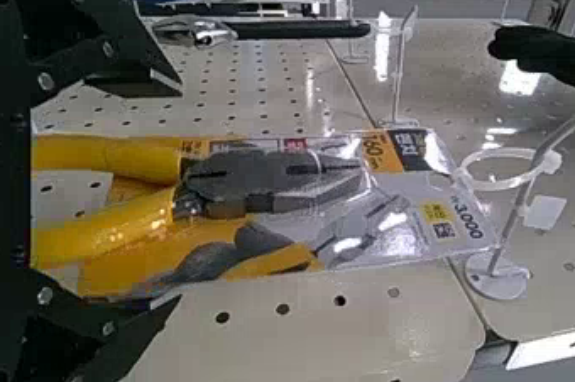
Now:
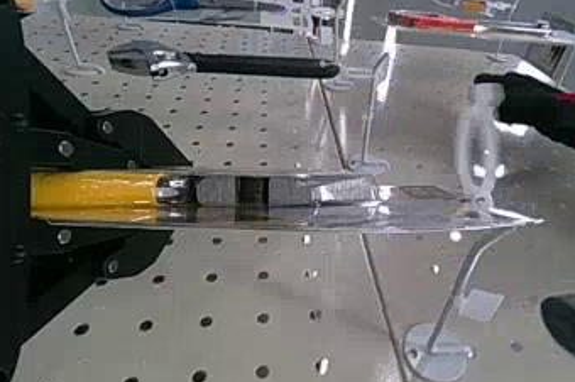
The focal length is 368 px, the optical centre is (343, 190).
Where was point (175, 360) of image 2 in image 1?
[257, 297]
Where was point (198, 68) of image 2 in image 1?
[239, 35]
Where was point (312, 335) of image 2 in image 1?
[378, 269]
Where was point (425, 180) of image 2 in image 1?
[455, 133]
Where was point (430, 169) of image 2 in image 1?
[458, 124]
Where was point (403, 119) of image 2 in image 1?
[423, 83]
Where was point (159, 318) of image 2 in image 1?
hidden
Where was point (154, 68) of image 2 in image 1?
[199, 36]
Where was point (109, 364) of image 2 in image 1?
[198, 304]
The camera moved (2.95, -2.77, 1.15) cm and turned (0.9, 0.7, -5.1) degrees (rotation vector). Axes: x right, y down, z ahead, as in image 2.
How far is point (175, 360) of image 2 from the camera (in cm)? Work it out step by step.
Same point in image 1: (257, 297)
Lens distortion: small
Without the rotation = (257, 297) rotated by (-0.9, -0.7, 5.1) degrees = (242, 295)
Parallax in x = 242 - 175 = 67 px
Pixels from centre = 242 - 343 = -101 px
Depth = (focal length * move right - pixels from centre * move ahead) / parallax = (368 * 2.95 - (-101) * 1.15) / 67 = (1085.6 - (-116.15)) / 67 = 1201.75 / 67 = 17.9 cm
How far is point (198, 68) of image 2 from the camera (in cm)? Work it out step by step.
Same point in image 1: (239, 35)
Lens distortion: small
Without the rotation = (239, 35) rotated by (-0.9, -0.7, 5.1) degrees = (249, 32)
Parallax in x = 249 - 198 = 51 px
Pixels from centre = 249 - 343 = -94 px
Depth = (focal length * move right - pixels from centre * move ahead) / parallax = (368 * 2.95 - (-94) * 1.15) / 51 = (1085.6 - (-108.1)) / 51 = 1193.7 / 51 = 23.4 cm
